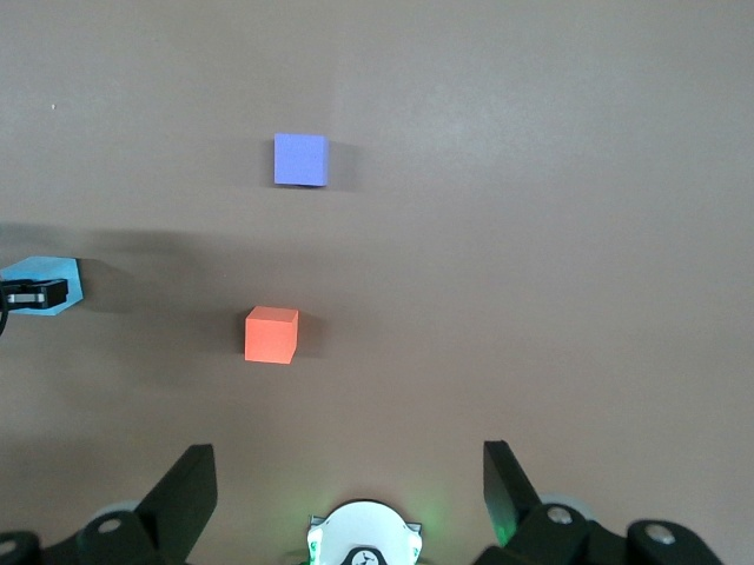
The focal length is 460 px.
> gripper aperture needed for the blue block located at (302, 155)? Tell me briefly.
The breadth of the blue block located at (302, 155) is about 2.6 inches.
> Check whether the width of the orange block located at (271, 326) is under 2 inches. True or false?
false
